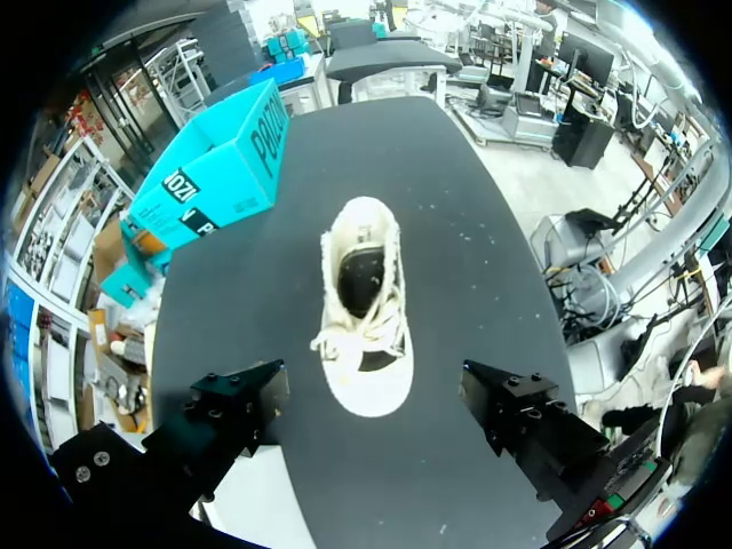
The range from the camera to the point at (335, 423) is 0.24 meters.
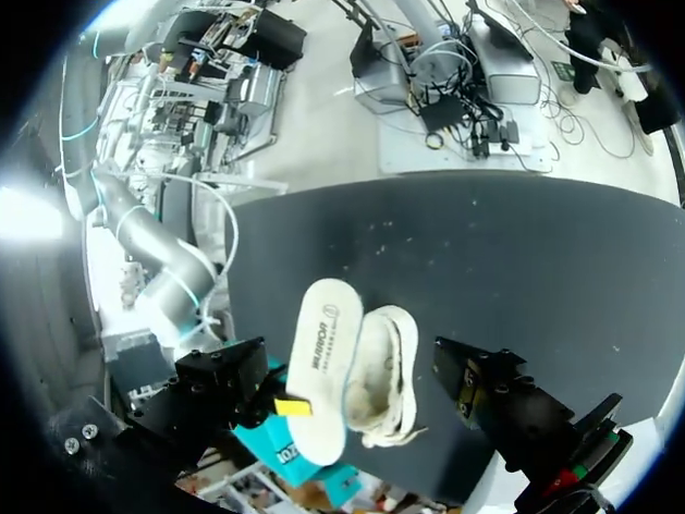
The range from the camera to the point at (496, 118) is 0.65 meters.
